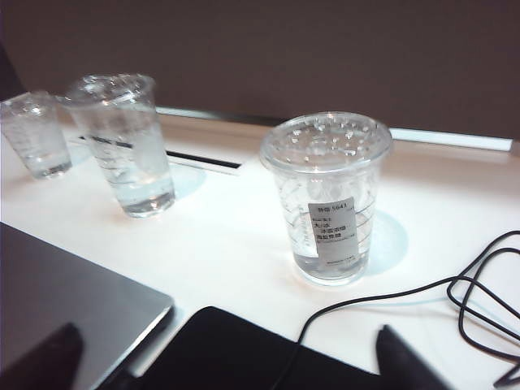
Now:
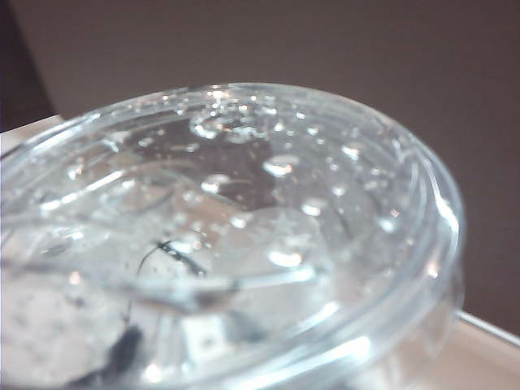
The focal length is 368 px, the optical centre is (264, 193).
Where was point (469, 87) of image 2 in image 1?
out of view
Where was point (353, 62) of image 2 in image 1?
out of view
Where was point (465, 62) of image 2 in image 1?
out of view
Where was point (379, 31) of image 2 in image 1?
out of view
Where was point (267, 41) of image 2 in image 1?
out of view
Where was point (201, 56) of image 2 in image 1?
out of view
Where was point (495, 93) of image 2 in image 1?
out of view
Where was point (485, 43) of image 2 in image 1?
out of view
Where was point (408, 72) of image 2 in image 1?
out of view
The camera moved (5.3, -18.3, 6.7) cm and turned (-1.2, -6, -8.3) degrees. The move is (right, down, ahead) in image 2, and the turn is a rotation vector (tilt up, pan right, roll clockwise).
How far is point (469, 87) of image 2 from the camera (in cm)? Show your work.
Match in image 1: out of view, so can't triangulate
Depth ≈ 28.0 cm
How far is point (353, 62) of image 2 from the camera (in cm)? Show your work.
Match in image 1: out of view, so can't triangulate
Depth ≈ 33.3 cm
